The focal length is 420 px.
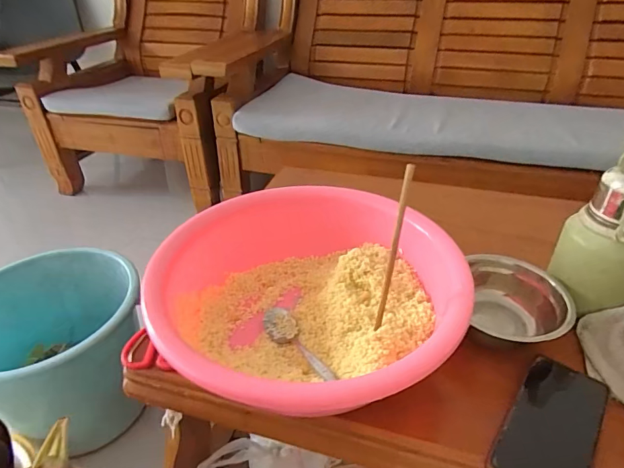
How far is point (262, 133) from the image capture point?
1333 mm

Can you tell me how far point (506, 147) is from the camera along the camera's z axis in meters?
1.124

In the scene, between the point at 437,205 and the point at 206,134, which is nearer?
the point at 437,205

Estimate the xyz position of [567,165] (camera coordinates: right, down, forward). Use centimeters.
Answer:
(65.2, -17.6, 106.1)

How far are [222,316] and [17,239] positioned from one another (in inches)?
70.77

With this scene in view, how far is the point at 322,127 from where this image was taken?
1.274 metres

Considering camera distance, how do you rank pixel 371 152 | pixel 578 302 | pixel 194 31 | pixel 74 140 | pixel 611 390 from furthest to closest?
pixel 194 31 > pixel 74 140 > pixel 371 152 > pixel 578 302 > pixel 611 390

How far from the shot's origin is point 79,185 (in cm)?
171.3

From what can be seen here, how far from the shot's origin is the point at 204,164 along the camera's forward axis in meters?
1.459

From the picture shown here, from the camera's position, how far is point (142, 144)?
145.6cm

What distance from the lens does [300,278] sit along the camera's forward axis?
605 millimetres

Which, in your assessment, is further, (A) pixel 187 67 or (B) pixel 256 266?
(A) pixel 187 67

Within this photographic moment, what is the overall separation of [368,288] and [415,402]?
0.143 metres

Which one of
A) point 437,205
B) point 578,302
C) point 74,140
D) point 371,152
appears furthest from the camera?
point 74,140

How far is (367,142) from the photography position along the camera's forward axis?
4.151 ft

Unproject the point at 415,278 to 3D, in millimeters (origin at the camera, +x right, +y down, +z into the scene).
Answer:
(132, 57, 535)

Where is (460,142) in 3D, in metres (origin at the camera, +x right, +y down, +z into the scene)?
(0.420, -0.258, 1.179)

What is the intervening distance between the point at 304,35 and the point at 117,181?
1.140 m

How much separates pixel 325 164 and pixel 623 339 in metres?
0.995

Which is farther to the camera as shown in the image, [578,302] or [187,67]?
[187,67]

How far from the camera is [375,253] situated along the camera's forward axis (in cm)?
56.6

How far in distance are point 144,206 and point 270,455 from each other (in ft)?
5.068

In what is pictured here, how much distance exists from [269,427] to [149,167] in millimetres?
1837
